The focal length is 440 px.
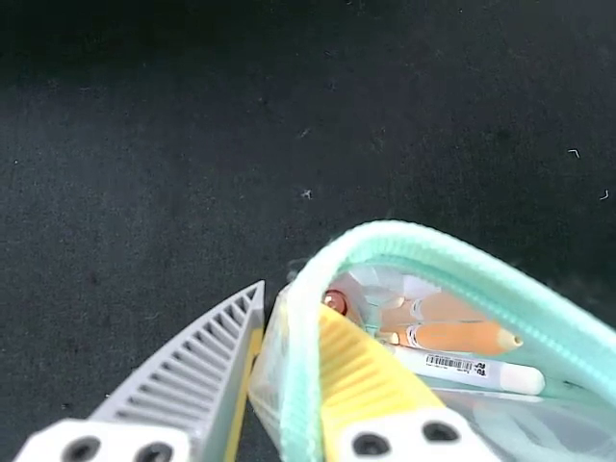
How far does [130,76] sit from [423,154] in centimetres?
12.2

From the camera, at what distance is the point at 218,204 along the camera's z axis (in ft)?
0.593

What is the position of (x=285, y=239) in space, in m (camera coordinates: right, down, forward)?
(-0.005, 0.006, 0.182)

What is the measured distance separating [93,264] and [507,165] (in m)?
0.177

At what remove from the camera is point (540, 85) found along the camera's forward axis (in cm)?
17.7

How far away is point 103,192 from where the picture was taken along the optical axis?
7.09 inches

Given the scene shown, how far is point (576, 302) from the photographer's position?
0.189 m

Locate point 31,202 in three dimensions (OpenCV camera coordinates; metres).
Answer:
(-0.110, -0.010, 0.182)

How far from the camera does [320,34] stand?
0.174 metres

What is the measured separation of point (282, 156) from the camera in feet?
0.586

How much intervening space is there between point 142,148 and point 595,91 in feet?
0.608

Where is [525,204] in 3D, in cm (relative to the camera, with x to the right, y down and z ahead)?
(9.5, -0.9, 18.3)

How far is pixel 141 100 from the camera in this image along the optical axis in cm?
17.6

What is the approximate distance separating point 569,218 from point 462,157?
2.08 inches

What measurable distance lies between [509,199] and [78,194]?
17.8cm

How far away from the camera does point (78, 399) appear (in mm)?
191

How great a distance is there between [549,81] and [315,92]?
0.311 ft

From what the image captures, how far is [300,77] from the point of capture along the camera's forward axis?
0.575ft
